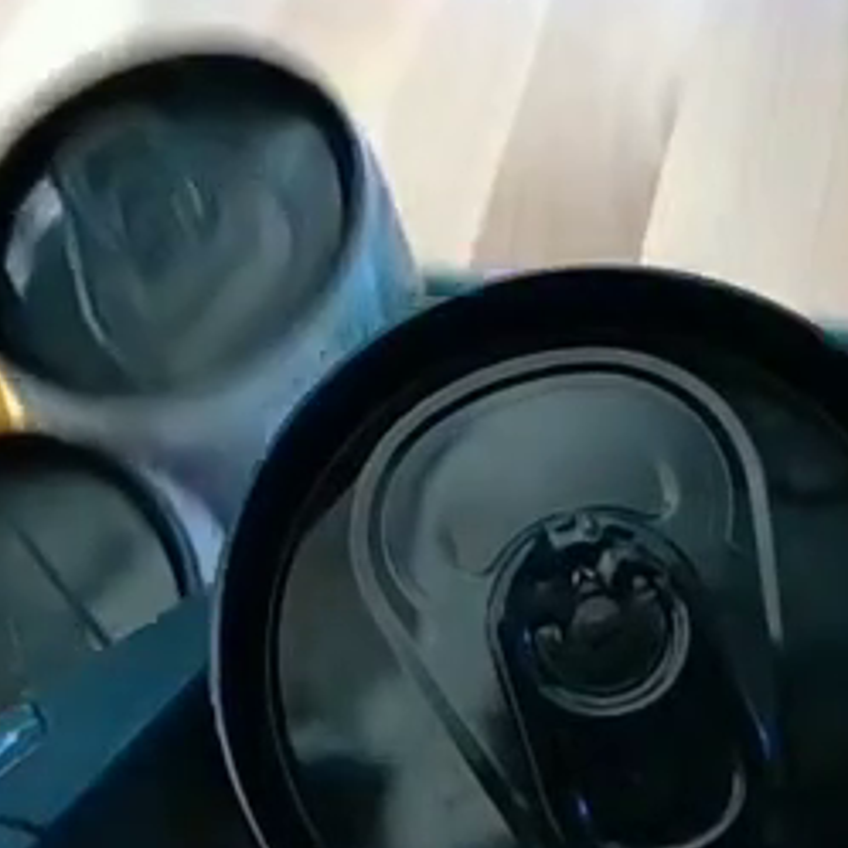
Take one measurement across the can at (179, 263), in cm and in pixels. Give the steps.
Real span ≈ 5.6 cm
Opposite edges: (37, 425), (328, 96)
Span in the image = √((328 - 37)² + (425 - 96)²) = 439 px
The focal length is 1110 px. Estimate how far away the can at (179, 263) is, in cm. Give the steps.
Depth = focal length × real span / span in the image = 1110 × 5.6 / 439 = 14.2 cm
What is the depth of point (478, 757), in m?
0.075
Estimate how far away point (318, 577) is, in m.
0.082
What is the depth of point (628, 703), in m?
0.075
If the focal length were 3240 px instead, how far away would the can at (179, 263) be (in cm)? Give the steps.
Depth = focal length × real span / span in the image = 3240 × 5.6 / 439 = 41.3 cm
